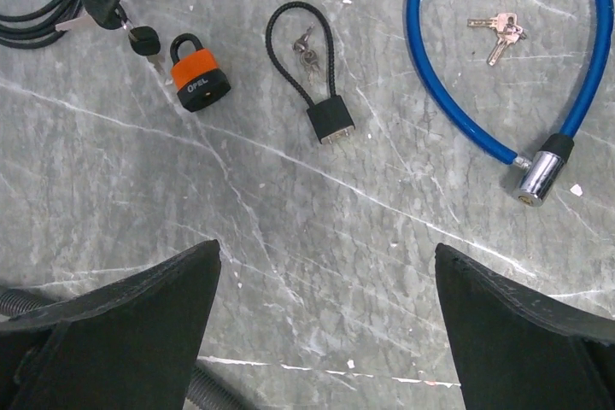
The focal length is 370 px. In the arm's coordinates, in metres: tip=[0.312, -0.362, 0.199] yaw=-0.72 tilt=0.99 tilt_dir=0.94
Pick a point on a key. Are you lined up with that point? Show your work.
Key: at (152, 43)
Where the gripper would land, going straight down: (362, 247)
Error right in the picture ≈ -0.191 m
Error up in the picture ≈ 0.184 m
Picture right, in the arm's axes = (cos(yaw), sin(yaw)) = (cos(-0.72), sin(-0.72)) = (0.752, -0.659)
Picture up, in the arm's axes = (-sin(yaw), cos(yaw)) = (0.659, 0.752)
Move = error right × picture right + error up × picture up = -0.191 × (0.752, -0.659) + 0.184 × (0.659, 0.752) = (-0.022, 0.264) m
New position = tip + move = (0.312, -0.362) + (-0.022, 0.264) = (0.290, -0.098) m
Length of the move = √((-0.022)² + 0.264²) = 0.265 m
Lined up (within 0.02 m)? 0.265 ≥ 0.02, so no
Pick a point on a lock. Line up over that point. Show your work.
Lock: at (200, 79)
Where the gripper would land, going straight down: (362, 247)
Error right in the picture ≈ -0.143 m
Error up in the picture ≈ 0.148 m
Picture right, in the arm's axes = (cos(yaw), sin(yaw)) = (cos(-0.72), sin(-0.72)) = (0.752, -0.659)
Picture up, in the arm's axes = (-sin(yaw), cos(yaw)) = (0.659, 0.752)
Move = error right × picture right + error up × picture up = -0.143 × (0.752, -0.659) + 0.148 × (0.659, 0.752) = (-0.010, 0.206) m
New position = tip + move = (0.312, -0.362) + (-0.010, 0.206) = (0.302, -0.156) m
Length of the move = √((-0.010)² + 0.206²) = 0.206 m
Lined up before the move (within 0.02 m)? 0.206 ≥ 0.02, so no
